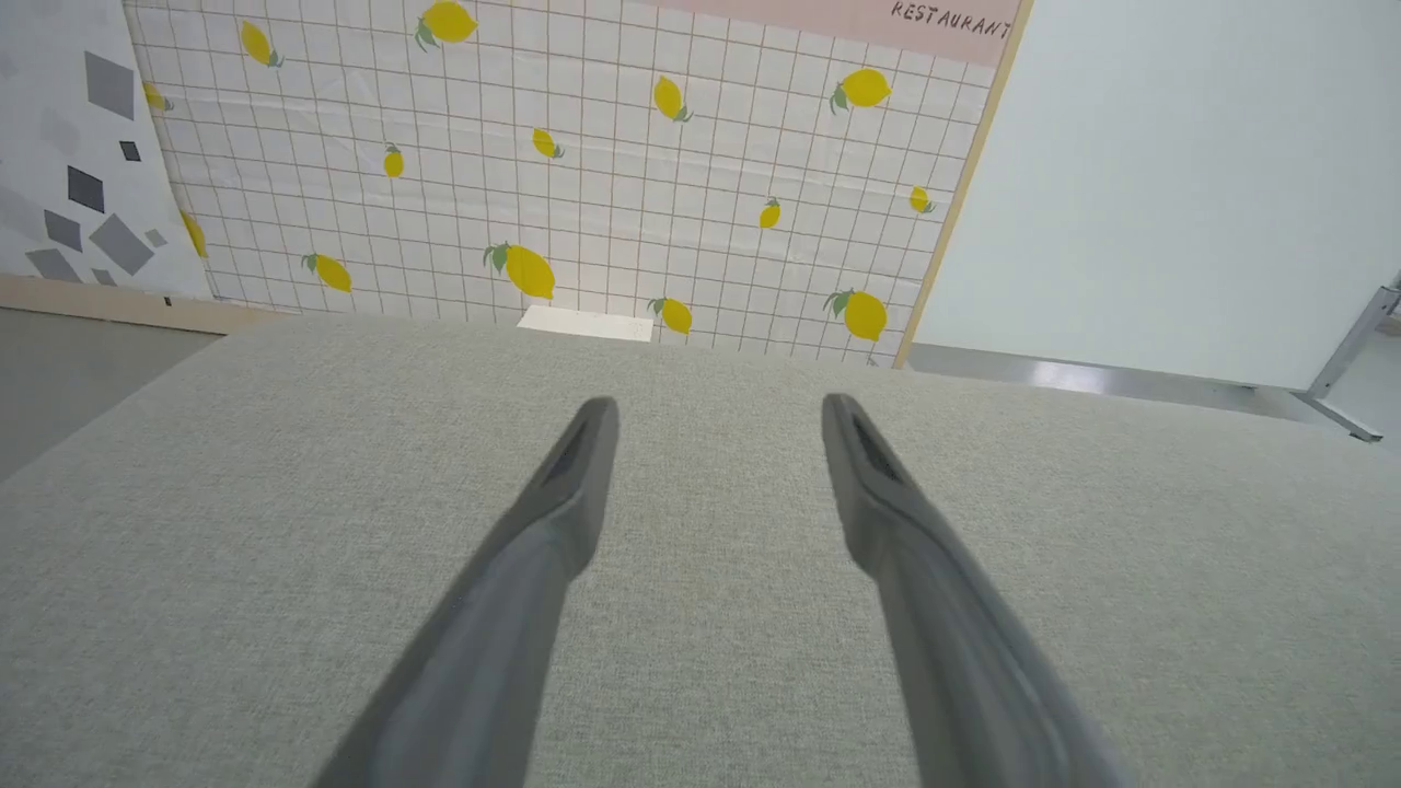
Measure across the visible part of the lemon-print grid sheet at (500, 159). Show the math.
Actual span ~ 124.1 cm
Edge pixels: (156, 127), (950, 202)
Span in the image = sqrt((950 - 156)**2 + (202 - 127)**2) = 798 px
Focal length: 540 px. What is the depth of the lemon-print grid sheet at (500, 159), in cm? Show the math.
Depth = focal length * actual span / span in the image = 540 * 124.1 / 798 = 84.0 cm
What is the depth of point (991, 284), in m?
1.108
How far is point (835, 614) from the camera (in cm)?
23.3
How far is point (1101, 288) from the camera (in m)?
1.112
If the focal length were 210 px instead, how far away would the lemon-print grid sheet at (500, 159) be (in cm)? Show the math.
Depth = focal length * actual span / span in the image = 210 * 124.1 / 798 = 32.7 cm
